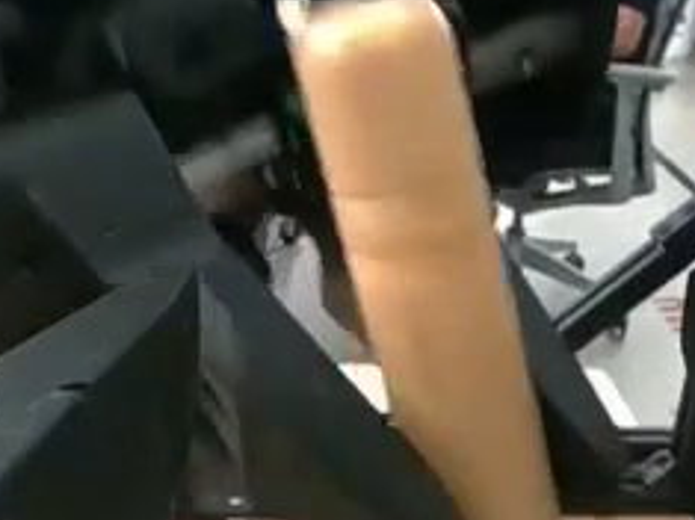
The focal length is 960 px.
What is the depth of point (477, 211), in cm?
10.7
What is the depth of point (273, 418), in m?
0.12
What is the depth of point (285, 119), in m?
0.17
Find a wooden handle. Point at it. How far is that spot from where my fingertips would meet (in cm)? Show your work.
Where the fingertips would meet: at (453, 328), depth ~ 11.0 cm
Wooden handle: at (374, 51), depth ~ 10.0 cm
Forward = object depth - fingertip depth = 10.0 - 11.0 = -1.0 cm
Right of the fingertips ~ -0.9 cm
Down from the fingertips ~ -3.0 cm
Distance = sqrt(forward**2 + right**2 + down**2) = sqrt((-1.0)**2 + (-0.9)**2 + (-3.0)**2) = 3.3 cm
